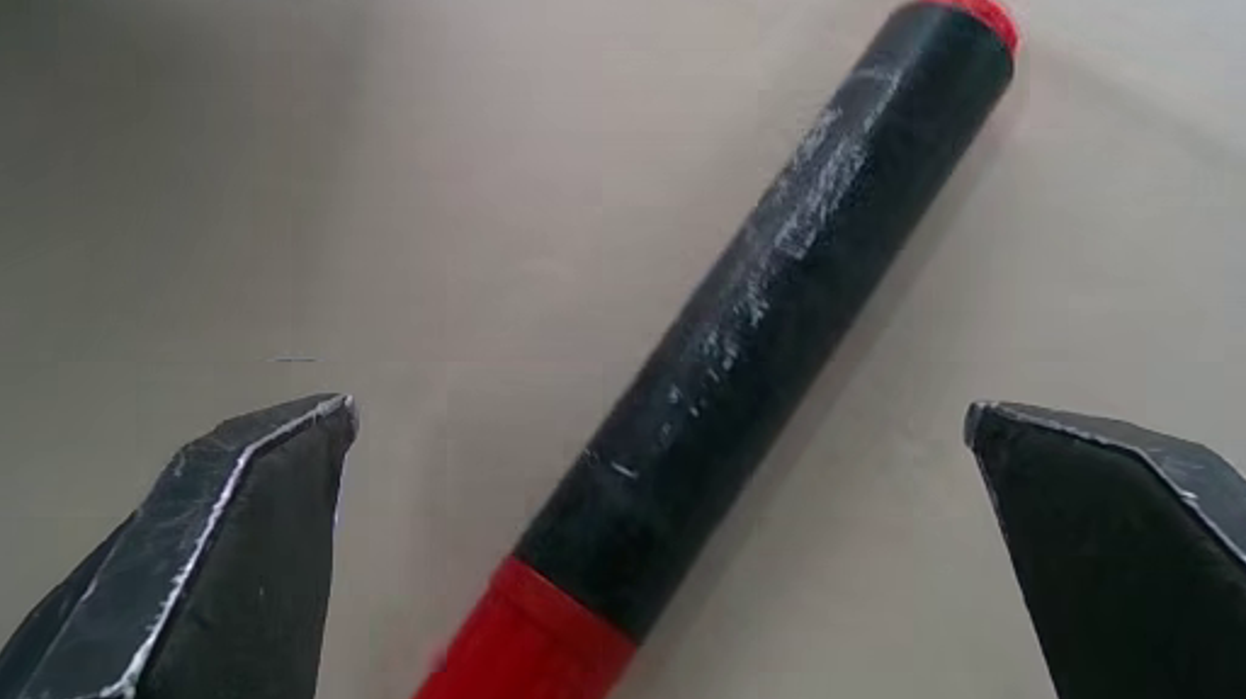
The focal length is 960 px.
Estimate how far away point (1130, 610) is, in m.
0.075
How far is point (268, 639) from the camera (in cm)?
7.3
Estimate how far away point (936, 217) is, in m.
0.134
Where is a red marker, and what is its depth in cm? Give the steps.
Position in the image: (593, 571)
Edge pixels: (635, 380), (758, 462)
Apparent size = √((758 - 635)² + (462 - 380)²) = 148 px
Real size ≈ 1.8 cm
Depth = focal length · real size / apparent size = 960 · 1.8 / 148 = 11.7 cm
